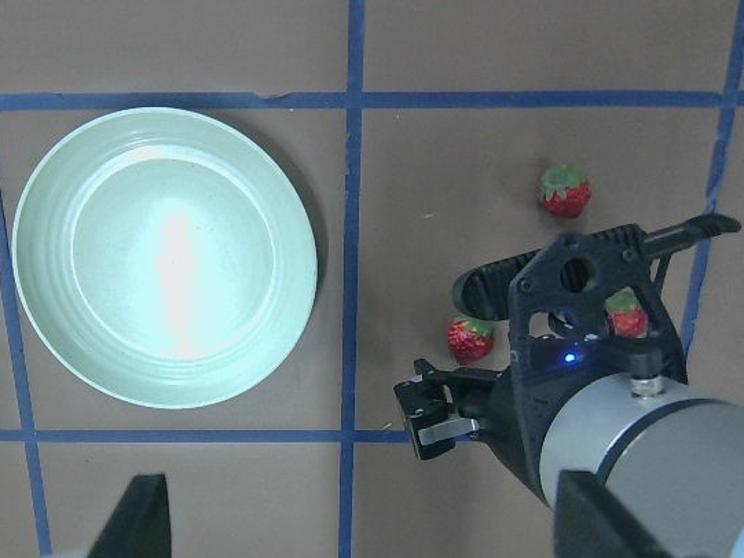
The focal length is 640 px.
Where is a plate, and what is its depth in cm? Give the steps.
Pixel: (161, 243)
Endpoints: (13, 258), (315, 258)
Span in pixels = 315 - 13 = 302 px
Physical span ≈ 19.6 cm
Distance from the camera = focal length × physical span / span in pixels = 640 × 19.6 / 302 = 41.5 cm
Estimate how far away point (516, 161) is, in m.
0.419
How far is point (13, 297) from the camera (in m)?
0.449
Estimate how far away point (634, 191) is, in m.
0.425
